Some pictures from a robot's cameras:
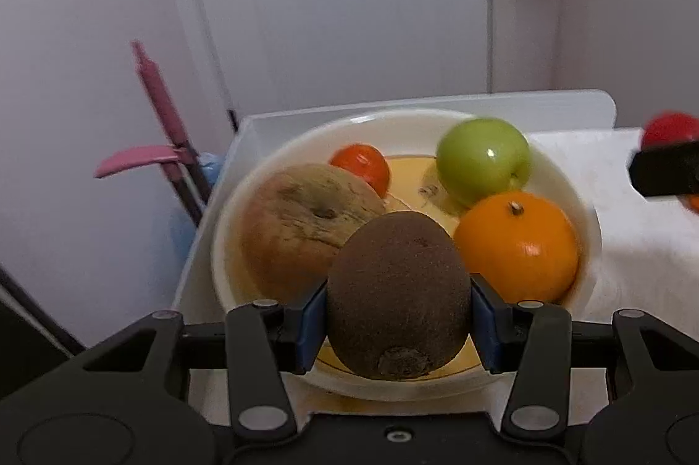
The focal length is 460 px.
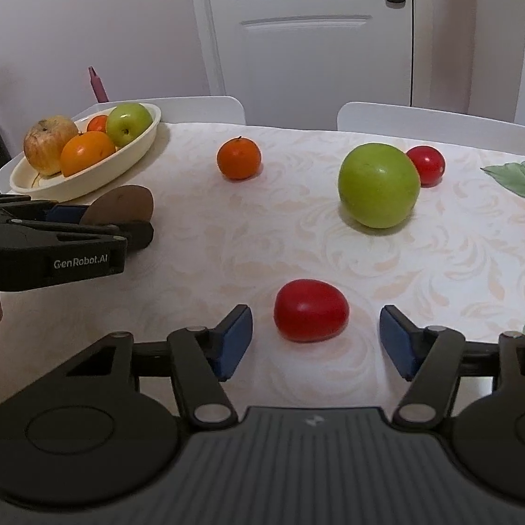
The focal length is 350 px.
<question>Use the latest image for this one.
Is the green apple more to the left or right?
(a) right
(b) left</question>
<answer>a</answer>
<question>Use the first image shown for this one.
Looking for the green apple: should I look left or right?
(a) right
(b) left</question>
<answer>a</answer>
